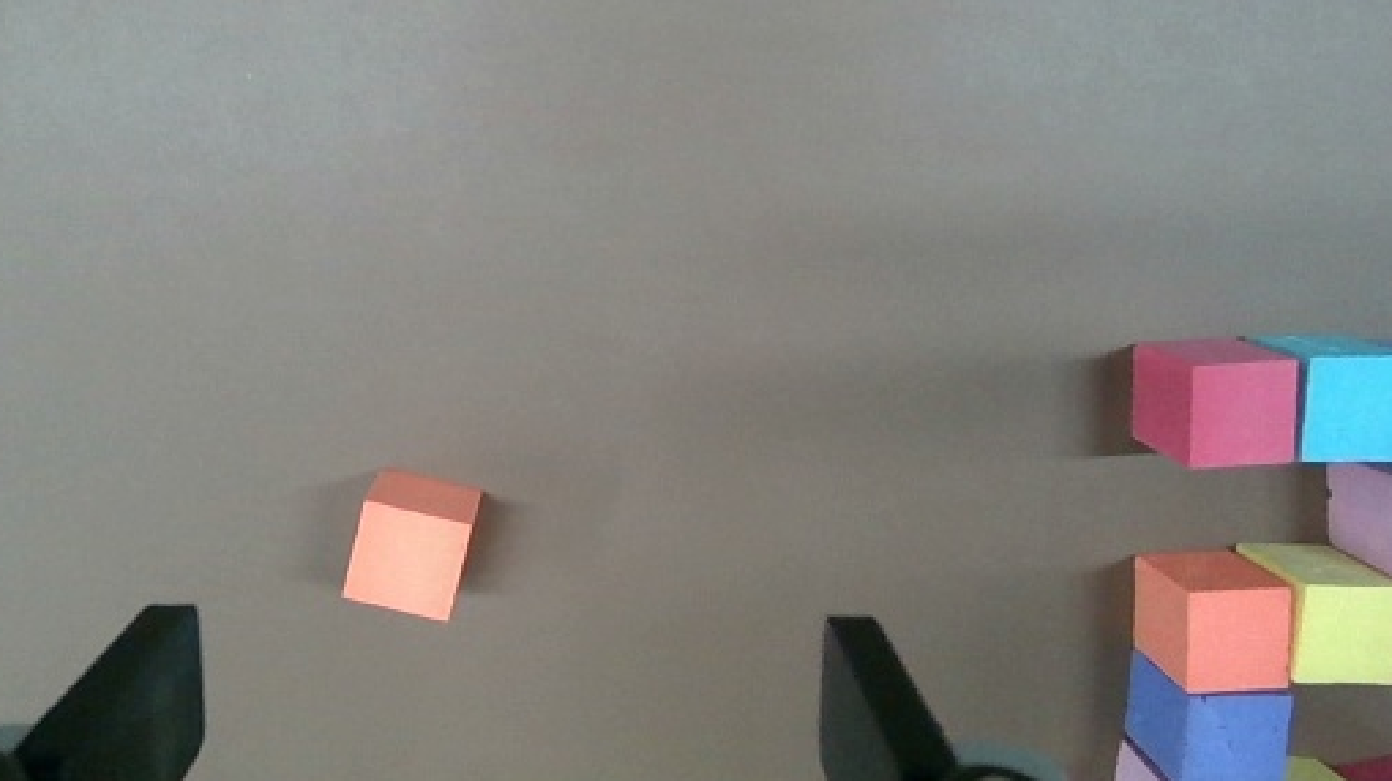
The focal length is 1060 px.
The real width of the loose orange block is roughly 64 mm.
